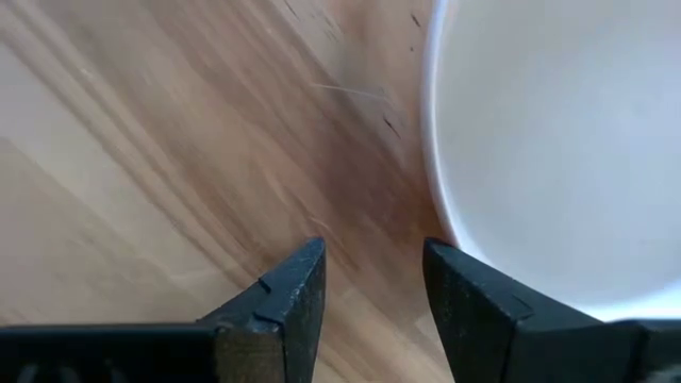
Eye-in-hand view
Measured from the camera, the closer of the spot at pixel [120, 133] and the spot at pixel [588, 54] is the spot at pixel [120, 133].
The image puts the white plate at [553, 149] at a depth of 12.0 cm.
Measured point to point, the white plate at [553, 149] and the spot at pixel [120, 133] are 13.8 cm apart.
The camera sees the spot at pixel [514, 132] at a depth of 11.6 cm.
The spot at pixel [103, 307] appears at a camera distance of 10.2 cm.
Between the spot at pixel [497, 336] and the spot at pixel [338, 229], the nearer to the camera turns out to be the spot at pixel [497, 336].
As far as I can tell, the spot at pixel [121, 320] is 10.4 cm from the camera.
